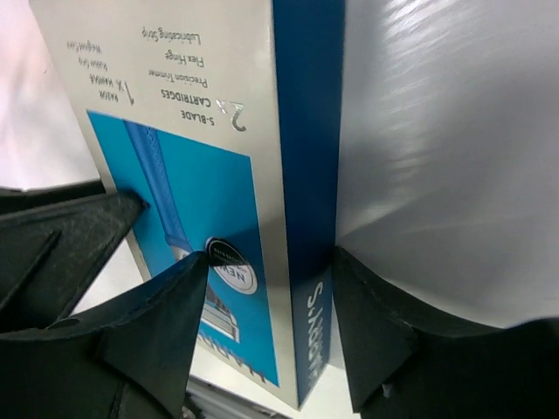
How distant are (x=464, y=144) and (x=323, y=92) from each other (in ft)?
0.14

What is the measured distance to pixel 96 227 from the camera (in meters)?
0.15

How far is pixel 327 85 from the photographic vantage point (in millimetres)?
100

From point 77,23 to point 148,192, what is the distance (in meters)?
0.07

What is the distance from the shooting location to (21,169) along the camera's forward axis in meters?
0.42

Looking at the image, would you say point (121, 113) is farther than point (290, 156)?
Yes

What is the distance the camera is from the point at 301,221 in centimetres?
11.5

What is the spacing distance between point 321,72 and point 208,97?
0.106 feet

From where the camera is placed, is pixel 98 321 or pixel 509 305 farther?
pixel 509 305

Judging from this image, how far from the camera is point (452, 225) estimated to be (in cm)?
11.2

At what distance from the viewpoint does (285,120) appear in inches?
3.51

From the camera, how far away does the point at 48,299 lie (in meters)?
0.15

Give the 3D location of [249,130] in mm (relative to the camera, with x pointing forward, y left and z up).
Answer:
(94, 9, 22)

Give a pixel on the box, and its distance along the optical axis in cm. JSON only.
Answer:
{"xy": [201, 131], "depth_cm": 10.5}

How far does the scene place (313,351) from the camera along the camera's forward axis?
0.16 metres

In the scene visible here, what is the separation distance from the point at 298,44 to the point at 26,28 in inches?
8.75

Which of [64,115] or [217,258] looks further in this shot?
[64,115]

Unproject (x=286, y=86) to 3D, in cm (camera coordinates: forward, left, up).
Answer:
(8.5, -0.1, 3.1)
